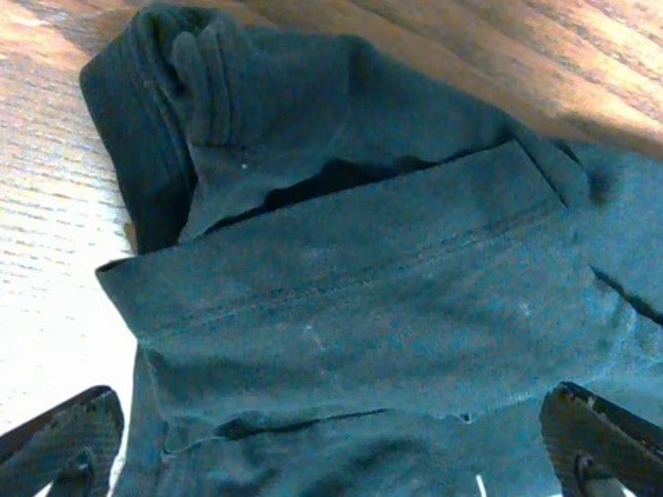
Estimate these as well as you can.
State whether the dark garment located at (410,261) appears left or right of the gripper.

Right for the dark garment located at (410,261).

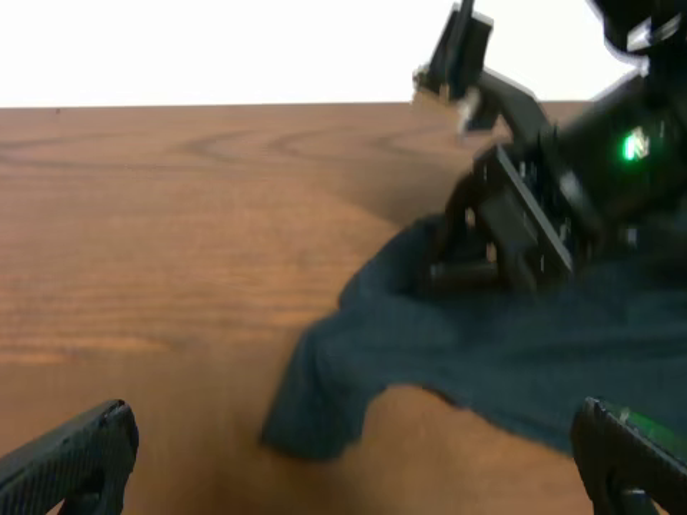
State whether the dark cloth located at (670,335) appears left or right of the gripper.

Right for the dark cloth located at (670,335).

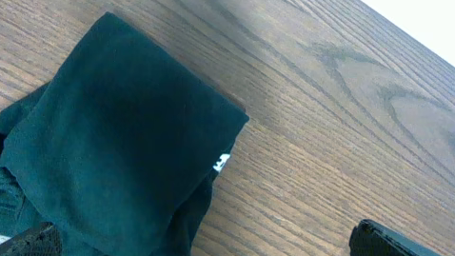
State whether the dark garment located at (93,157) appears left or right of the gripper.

Left for the dark garment located at (93,157).

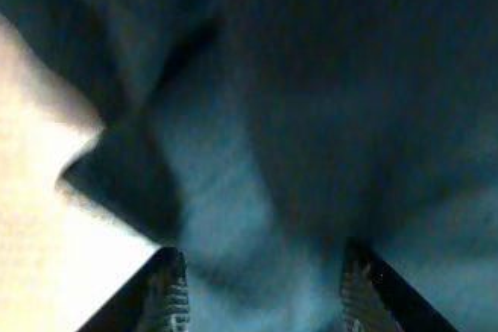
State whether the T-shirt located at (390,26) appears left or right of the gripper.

Right for the T-shirt located at (390,26).

